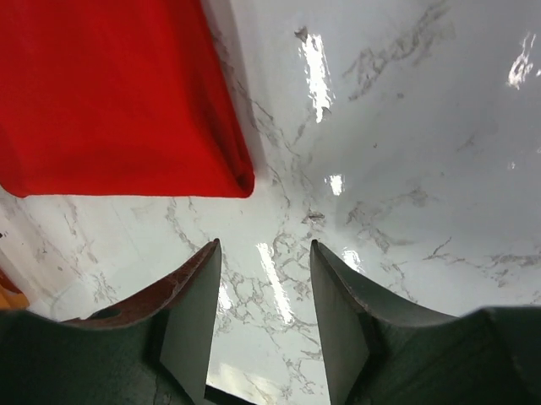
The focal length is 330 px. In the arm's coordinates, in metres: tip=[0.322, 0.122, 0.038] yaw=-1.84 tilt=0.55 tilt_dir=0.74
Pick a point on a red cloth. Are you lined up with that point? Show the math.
Red cloth: pixel (115, 103)
Spot straight below the gripper: (289, 217)
Gap right in the image ≈ -0.085 m
Gap up in the image ≈ 0.052 m
Image right, in the arm's axes = (cos(yaw), sin(yaw)) = (cos(-1.84), sin(-1.84)) = (-0.266, -0.964)
Image up, in the arm's axes = (-sin(yaw), cos(yaw)) = (0.964, -0.266)
Move = gap right × image right + gap up × image up = -0.085 × (-0.266, -0.964) + 0.052 × (0.964, -0.266) = (0.073, 0.068) m
New position = tip + move = (0.322, 0.122) + (0.073, 0.068) = (0.395, 0.190) m
Length of the move = √(0.073² + 0.068²) = 0.100 m
Lined up (within 0.02 m)? 0.100 ≥ 0.02, so no
